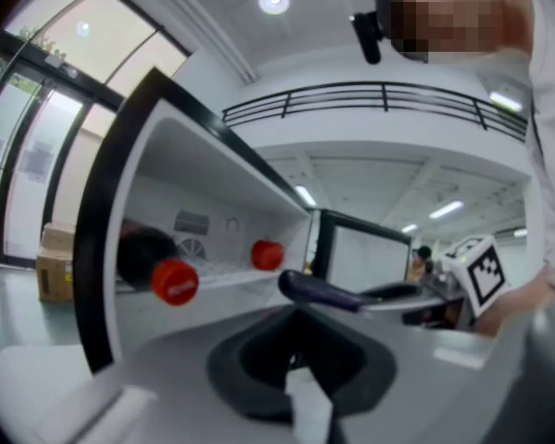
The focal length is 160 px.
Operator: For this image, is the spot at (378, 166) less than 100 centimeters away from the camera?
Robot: Nope
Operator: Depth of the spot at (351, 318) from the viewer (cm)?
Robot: 7.0 centimeters
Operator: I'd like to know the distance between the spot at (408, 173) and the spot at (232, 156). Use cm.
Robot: 304.8 centimeters
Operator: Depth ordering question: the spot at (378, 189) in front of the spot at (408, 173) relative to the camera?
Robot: Nope
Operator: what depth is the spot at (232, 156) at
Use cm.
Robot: 16.2 centimeters
